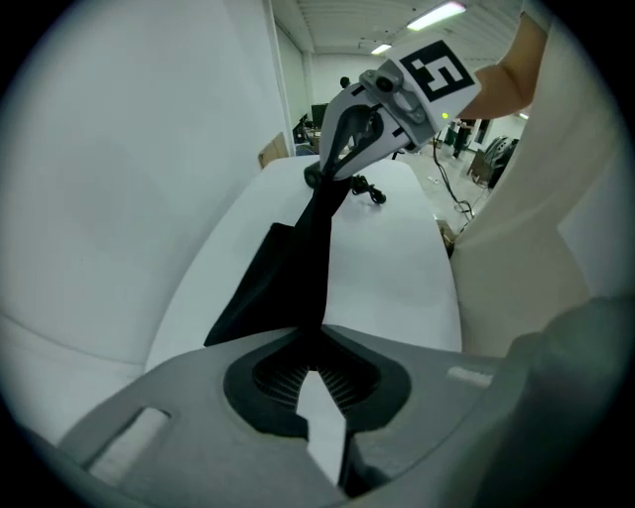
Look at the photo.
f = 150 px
Is the separation between pixel (437, 299) and the camera under 50 cm?
Yep

Pixel (235, 291) and pixel (267, 191): which is further from the camera?
Pixel (267, 191)

What depth would a depth sensor at the camera report for pixel (297, 130)?
251.9 cm

